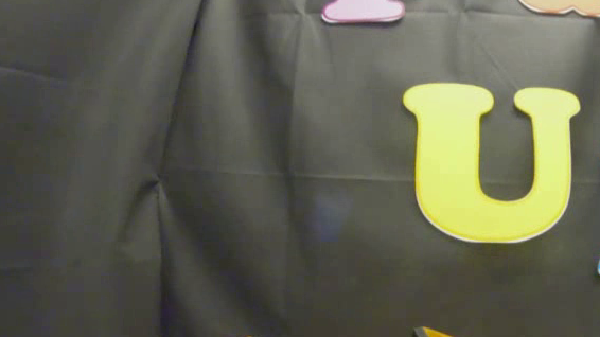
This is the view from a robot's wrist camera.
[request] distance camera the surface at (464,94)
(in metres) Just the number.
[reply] 0.592
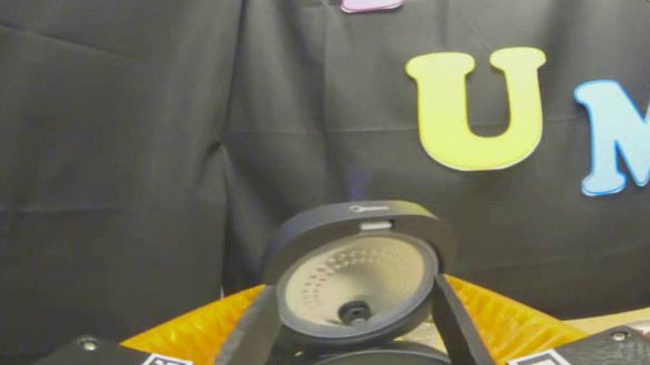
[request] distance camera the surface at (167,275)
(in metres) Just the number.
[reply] 0.856
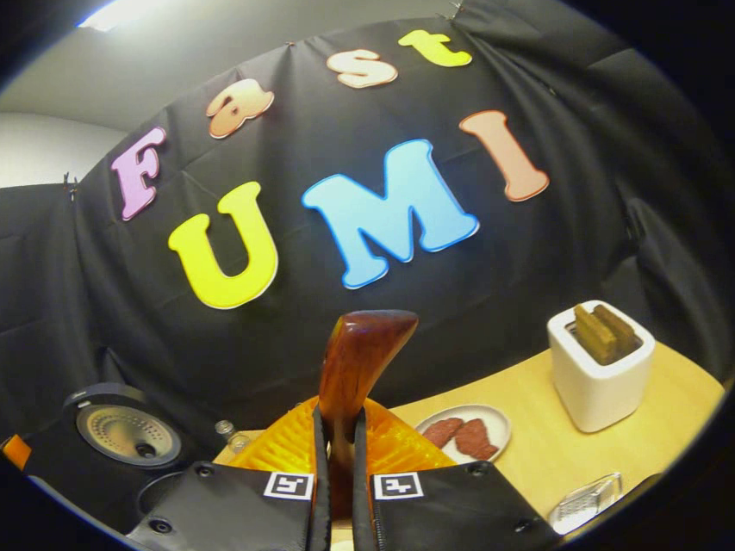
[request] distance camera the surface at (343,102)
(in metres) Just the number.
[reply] 0.648
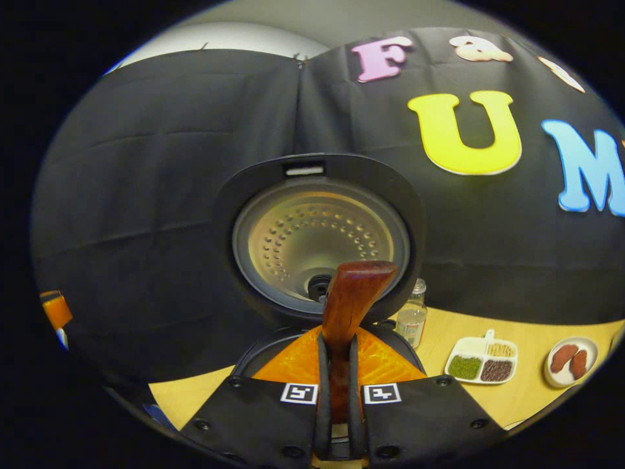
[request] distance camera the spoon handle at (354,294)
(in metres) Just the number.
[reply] 0.093
